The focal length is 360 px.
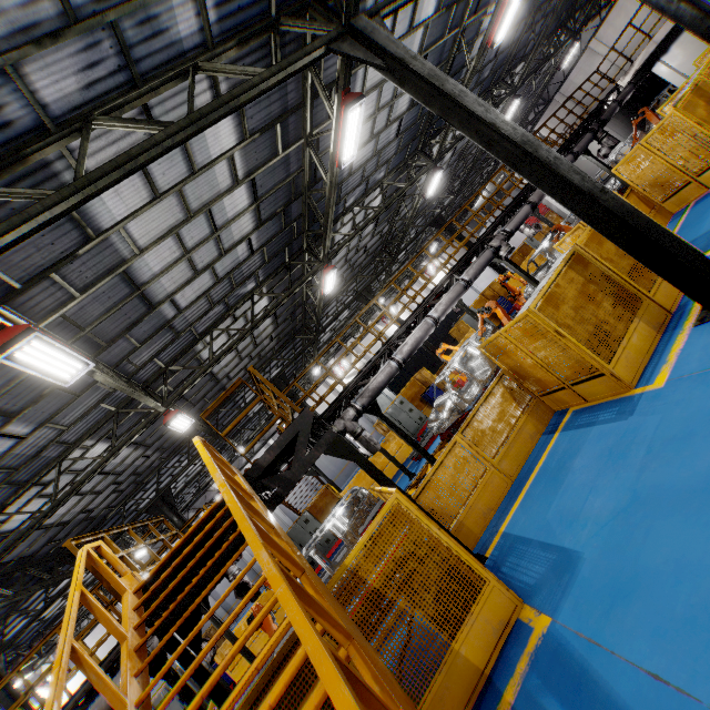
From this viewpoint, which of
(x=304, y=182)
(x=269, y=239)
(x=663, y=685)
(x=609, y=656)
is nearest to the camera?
(x=663, y=685)

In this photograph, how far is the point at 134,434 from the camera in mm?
10781

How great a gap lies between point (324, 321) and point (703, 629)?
22425 mm

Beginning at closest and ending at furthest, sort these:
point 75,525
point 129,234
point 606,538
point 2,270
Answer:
point 606,538, point 2,270, point 129,234, point 75,525

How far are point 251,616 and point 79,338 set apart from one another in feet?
25.6

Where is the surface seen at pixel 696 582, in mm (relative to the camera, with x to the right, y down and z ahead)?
(3149, 2105, 3277)

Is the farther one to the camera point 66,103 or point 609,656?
point 66,103

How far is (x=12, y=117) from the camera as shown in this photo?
180 inches

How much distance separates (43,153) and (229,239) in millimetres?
4995

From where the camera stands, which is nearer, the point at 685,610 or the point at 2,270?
the point at 685,610

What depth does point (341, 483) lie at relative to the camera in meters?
32.7

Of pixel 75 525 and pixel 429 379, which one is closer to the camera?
pixel 75 525

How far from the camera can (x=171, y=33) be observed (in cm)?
536

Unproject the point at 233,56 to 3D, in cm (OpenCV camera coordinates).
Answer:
(-218, -537, 638)

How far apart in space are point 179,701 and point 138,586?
1518 centimetres

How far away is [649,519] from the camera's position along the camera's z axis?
4137mm

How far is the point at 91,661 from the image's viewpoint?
12.2 feet

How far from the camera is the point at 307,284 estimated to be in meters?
16.4

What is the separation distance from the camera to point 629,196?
10.8 metres

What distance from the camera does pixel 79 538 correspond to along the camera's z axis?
19.0ft

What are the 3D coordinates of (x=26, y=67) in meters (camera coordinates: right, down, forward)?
(-4.03, -3.53, 4.35)

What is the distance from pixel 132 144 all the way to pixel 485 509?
30.5 feet

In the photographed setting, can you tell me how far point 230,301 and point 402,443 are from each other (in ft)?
37.8
